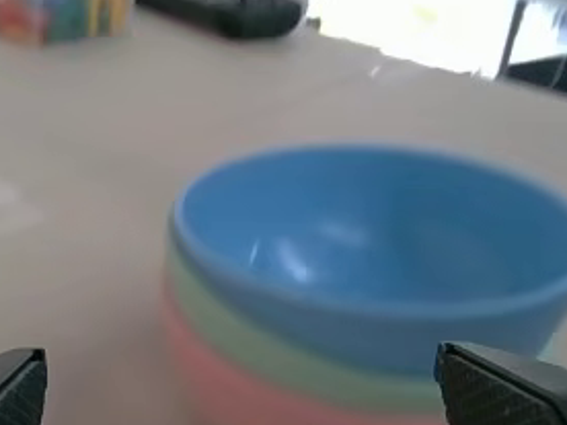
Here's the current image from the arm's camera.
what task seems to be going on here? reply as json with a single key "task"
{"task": "stacking or unstacking bowls"}

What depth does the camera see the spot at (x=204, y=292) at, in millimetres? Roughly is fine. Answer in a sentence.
In this image, the depth of the spot at (x=204, y=292) is roughly 236 mm.

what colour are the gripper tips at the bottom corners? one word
black

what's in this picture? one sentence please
a blurry close-up of colourful bowls stacked on a pale surface, with gripper tips at the bottom edges and some out-of-focus items in the background.

